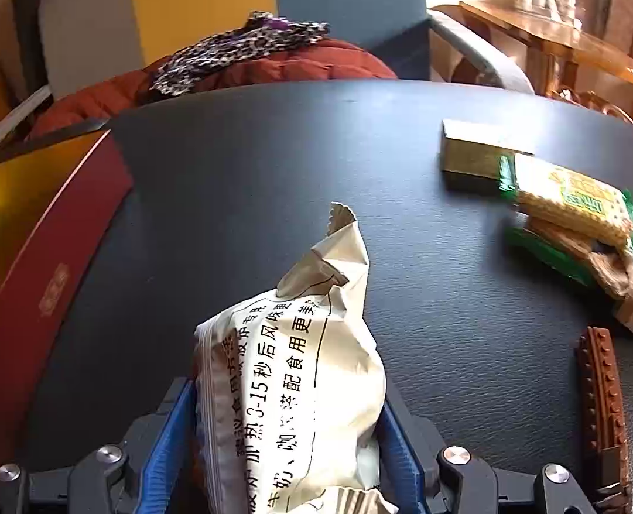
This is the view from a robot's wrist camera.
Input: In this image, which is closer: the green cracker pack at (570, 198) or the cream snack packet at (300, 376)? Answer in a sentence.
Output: Checking the green cracker pack at (570, 198) against the cream snack packet at (300, 376), the one with less depth is the cream snack packet.
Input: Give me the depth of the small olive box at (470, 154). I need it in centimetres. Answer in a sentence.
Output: Along the camera's viewing axis, the small olive box at (470, 154) is 23.9cm out.
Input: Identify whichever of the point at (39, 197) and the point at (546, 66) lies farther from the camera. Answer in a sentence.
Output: Looking at the point at (39, 197) and the point at (546, 66), the one further back is the point at (546, 66).
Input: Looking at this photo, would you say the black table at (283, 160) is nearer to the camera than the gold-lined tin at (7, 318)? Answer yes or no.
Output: no
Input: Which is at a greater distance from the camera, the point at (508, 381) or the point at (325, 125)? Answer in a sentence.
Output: In terms of distance to the camera, between the point at (508, 381) and the point at (325, 125) the larger belongs to the point at (325, 125).
